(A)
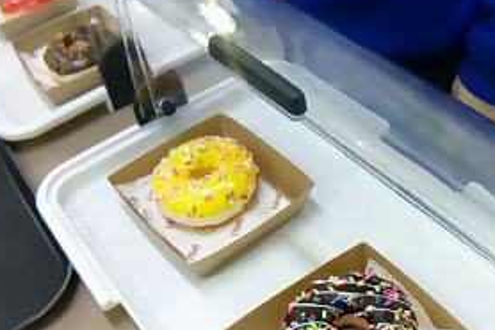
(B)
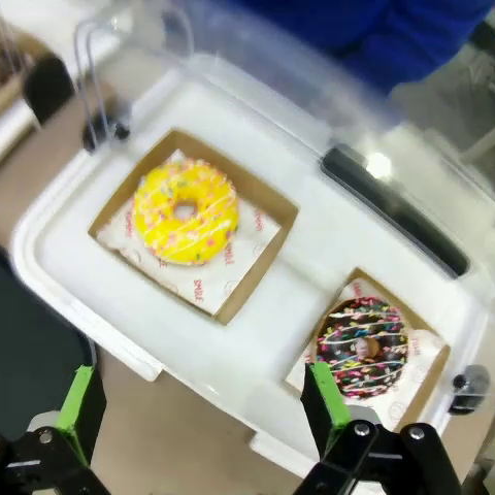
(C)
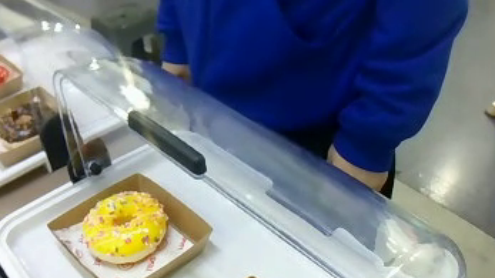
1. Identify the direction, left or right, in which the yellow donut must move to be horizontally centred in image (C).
right
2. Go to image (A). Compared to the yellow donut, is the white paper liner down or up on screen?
down
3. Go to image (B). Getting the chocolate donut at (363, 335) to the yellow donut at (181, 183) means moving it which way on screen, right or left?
left
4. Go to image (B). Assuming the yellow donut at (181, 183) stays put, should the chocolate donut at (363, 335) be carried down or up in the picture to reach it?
up
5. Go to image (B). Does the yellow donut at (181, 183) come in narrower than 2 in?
nope
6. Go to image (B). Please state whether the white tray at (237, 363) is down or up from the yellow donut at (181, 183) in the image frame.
down
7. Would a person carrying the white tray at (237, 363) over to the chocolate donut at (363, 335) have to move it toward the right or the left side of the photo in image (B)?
right
